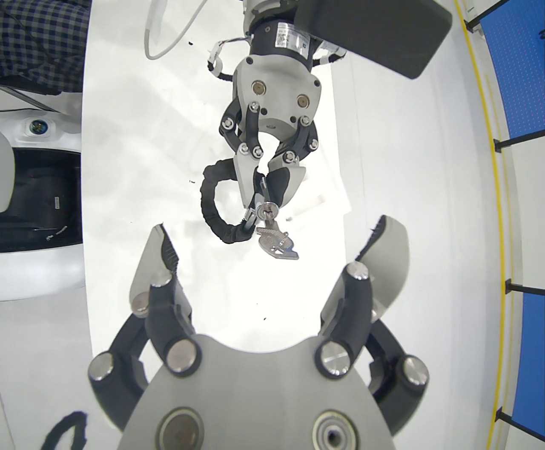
measured depth of the spot at <458, 255>: 1.690 metres
depth at the spot at <177, 187>: 0.440 metres
measured depth of the spot at <183, 336>: 0.066 metres
camera range to the spot at <63, 73>: 0.456 metres
the spot at <437, 277> vs the spot at <245, 391> depth delta: 1.527 metres
distance from camera to the spot at <272, 414>: 0.046 metres
